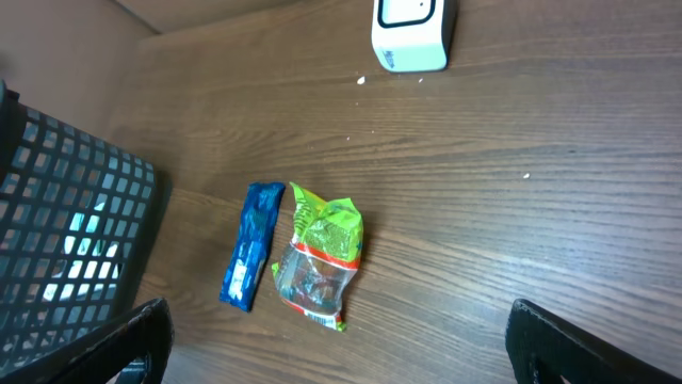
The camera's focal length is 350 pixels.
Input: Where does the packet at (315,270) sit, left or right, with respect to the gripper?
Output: left
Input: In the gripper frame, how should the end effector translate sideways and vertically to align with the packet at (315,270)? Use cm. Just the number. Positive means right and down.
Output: (-2.7, 18.0)
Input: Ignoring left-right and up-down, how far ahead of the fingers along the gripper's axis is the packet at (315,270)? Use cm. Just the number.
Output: 25.5
